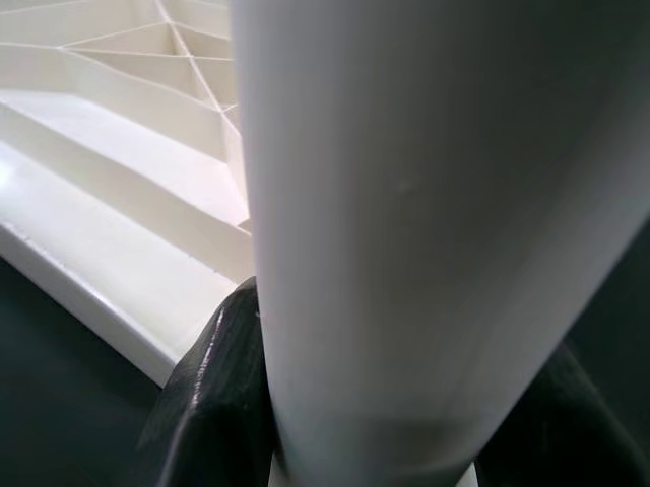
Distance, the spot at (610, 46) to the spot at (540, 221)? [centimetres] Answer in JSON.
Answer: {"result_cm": 2.0}
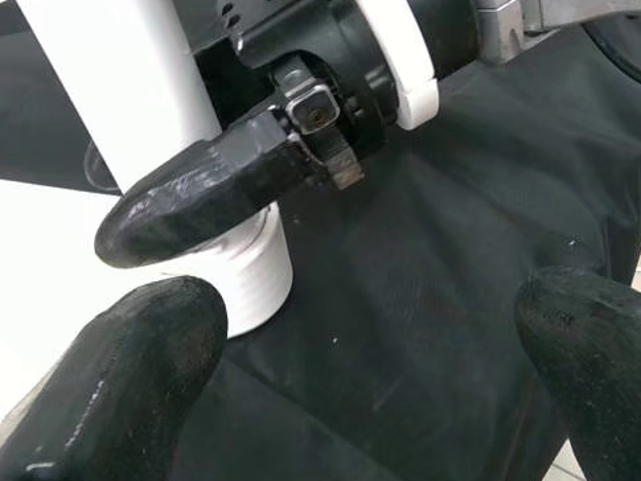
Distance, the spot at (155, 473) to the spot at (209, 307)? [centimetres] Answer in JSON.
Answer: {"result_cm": 3.1}
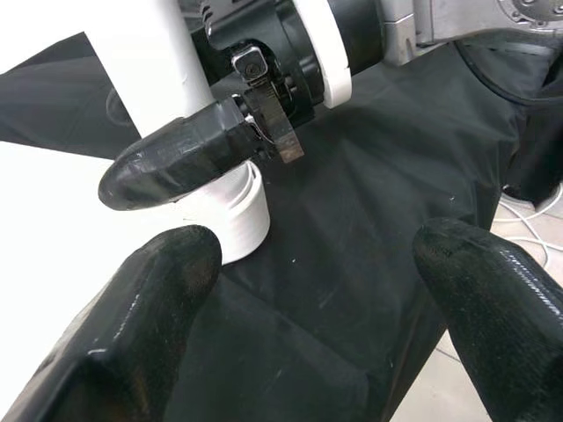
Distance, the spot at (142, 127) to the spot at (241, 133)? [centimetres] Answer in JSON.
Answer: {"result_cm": 4.0}
